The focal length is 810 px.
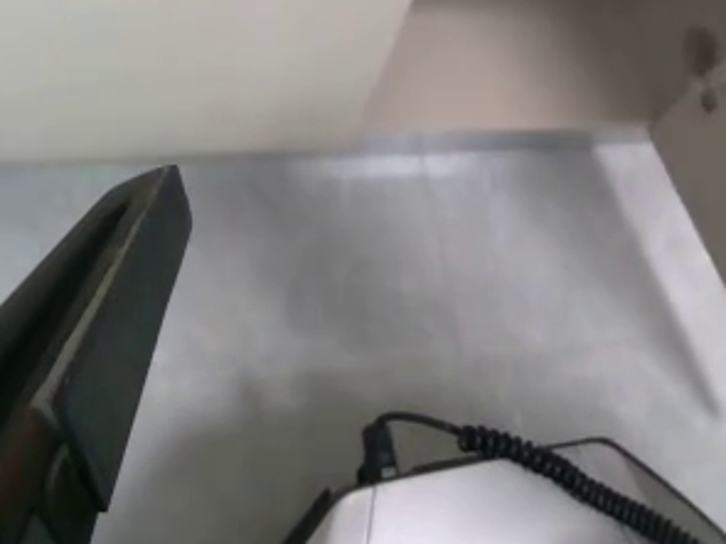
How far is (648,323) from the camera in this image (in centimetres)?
97.1

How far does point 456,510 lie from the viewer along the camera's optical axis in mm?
600

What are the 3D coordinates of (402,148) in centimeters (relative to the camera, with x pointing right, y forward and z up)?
(5.0, 95.5, 14.8)

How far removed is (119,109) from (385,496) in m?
0.39

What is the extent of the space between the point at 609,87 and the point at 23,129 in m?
0.62

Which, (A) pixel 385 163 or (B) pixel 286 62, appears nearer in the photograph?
(B) pixel 286 62

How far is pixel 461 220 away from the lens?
96.0cm

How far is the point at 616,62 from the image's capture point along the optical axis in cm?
91.6

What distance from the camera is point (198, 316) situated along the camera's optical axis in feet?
2.81

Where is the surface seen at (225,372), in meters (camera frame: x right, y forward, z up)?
(-0.138, 0.845, -0.102)

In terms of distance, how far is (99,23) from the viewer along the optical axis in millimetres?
577

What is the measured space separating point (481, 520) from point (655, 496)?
0.495 ft

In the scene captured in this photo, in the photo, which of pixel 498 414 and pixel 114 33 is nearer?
pixel 114 33

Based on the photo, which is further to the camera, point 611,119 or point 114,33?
point 611,119

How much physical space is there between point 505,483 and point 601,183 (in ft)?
1.75

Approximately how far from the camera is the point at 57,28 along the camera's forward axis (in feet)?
1.89

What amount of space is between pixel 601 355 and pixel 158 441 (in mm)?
505

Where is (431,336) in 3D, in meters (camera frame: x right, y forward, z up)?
(0.081, 0.906, -0.071)

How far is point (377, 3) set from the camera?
60.6 cm

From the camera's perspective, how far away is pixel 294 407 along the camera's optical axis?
850mm

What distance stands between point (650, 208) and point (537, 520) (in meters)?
0.55
